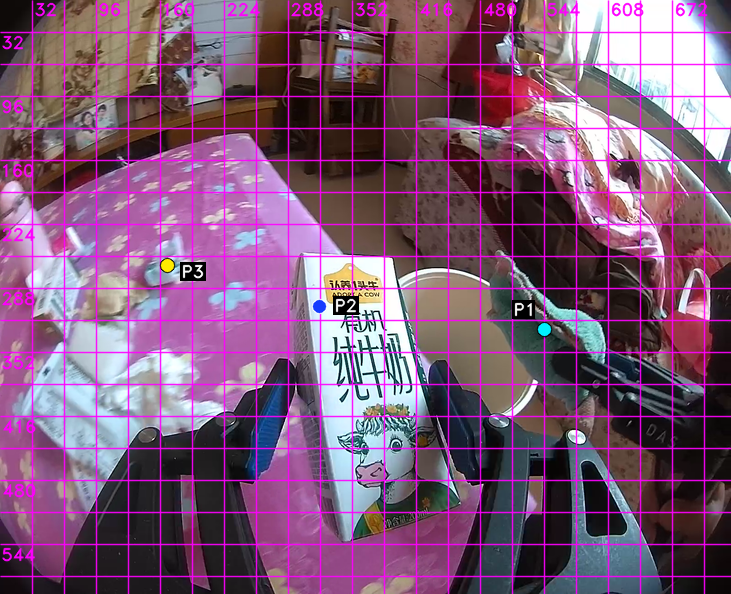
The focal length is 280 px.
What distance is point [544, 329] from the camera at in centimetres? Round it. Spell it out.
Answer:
fifteen centimetres
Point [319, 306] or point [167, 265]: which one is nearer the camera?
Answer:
point [319, 306]
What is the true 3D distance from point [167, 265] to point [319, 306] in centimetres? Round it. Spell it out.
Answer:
twenty-two centimetres
